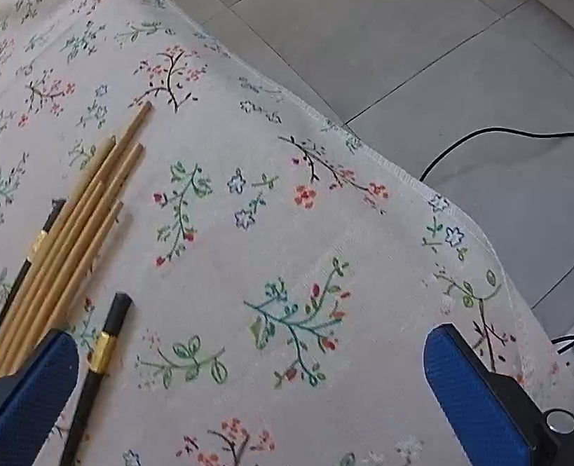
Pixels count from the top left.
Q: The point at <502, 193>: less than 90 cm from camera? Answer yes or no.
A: Yes
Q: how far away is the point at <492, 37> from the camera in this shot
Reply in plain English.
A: The scene depth at the point at <492, 37> is 49.4 cm.
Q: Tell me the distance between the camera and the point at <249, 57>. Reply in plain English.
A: The photo places the point at <249, 57> at a depth of 56.5 cm.
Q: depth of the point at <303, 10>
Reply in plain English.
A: From the viewpoint of this photo, the point at <303, 10> is 57.4 cm away.
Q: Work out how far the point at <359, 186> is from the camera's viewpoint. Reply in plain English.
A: From the viewpoint of this photo, the point at <359, 186> is 21.2 cm away.
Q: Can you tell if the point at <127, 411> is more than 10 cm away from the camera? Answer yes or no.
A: Yes
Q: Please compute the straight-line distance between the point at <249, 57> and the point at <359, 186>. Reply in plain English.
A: As the crow flies, the point at <249, 57> to the point at <359, 186> is 42.5 cm.
